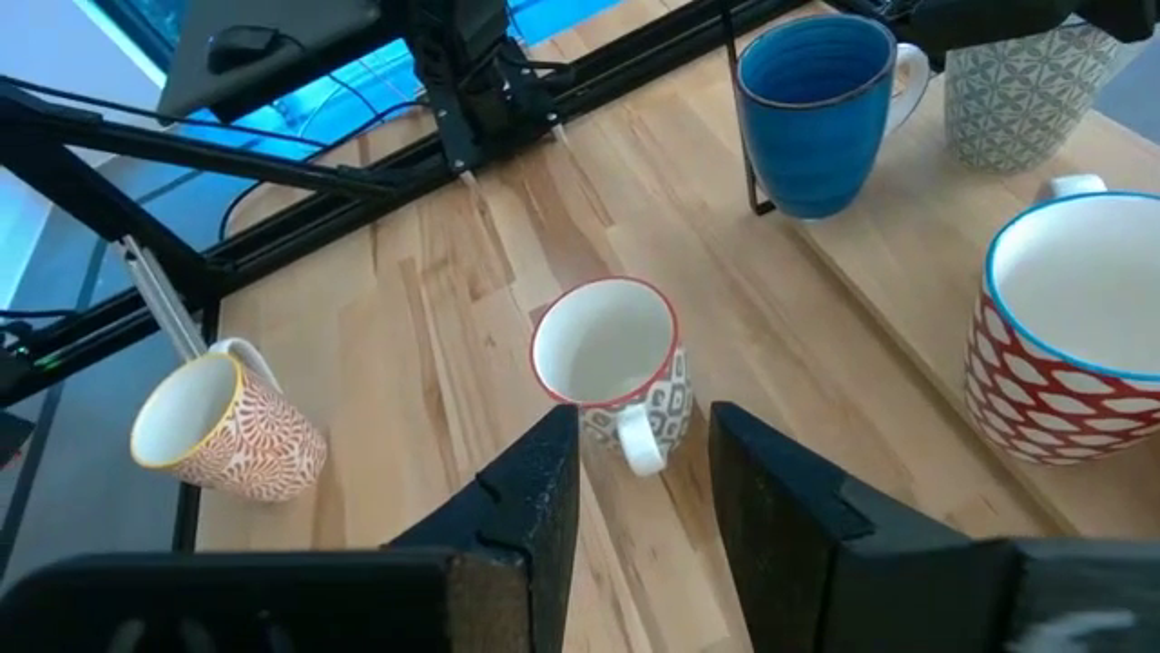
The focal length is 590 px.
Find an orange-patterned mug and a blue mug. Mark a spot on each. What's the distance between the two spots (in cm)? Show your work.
Orange-patterned mug: at (223, 434), depth ≈ 38.2 cm
Blue mug: at (816, 66), depth ≈ 36.8 cm
Gap across the image ≈ 44.8 cm
Depth gap = 38.2 − 36.8 = 1.4 cm
Distance = √(gap across the image² + depth gap²) = √(44.8² + 1.4²) = 44.8 cm
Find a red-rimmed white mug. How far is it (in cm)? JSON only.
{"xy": [609, 363], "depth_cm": 37.1}
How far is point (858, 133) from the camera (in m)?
0.33
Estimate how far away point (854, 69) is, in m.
0.36
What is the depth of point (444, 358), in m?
0.49
